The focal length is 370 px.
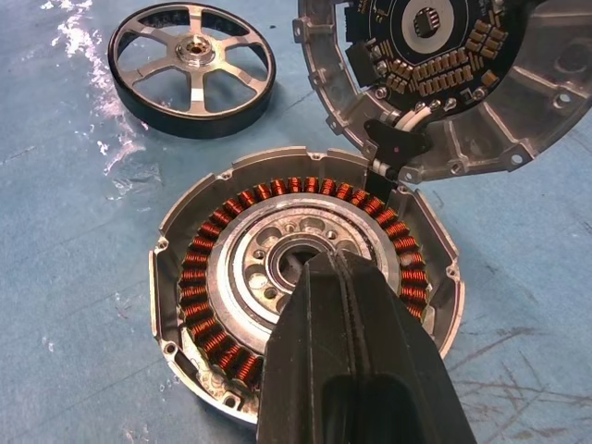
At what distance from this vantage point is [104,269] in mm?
148

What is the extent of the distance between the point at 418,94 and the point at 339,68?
0.029m

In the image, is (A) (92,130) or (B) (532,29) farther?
(A) (92,130)

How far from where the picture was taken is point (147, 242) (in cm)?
15.5

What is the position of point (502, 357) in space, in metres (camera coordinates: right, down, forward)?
(0.073, 0.047, 0.126)

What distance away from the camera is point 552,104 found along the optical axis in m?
0.087

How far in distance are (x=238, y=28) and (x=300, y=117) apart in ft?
0.223

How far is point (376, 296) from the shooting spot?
0.074m

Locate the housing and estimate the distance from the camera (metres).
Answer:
(200, 277), 0.118 metres

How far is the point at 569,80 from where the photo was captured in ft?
0.278

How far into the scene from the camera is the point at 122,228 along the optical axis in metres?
0.160

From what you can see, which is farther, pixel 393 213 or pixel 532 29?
pixel 393 213

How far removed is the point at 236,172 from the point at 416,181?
0.212ft

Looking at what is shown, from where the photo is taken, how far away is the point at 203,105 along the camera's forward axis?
18.1cm

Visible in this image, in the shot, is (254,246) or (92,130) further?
(92,130)

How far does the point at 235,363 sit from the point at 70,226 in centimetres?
10.7

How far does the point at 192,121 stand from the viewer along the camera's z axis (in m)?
0.178

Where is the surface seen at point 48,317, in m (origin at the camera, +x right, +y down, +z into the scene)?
(-0.091, 0.036, 0.136)
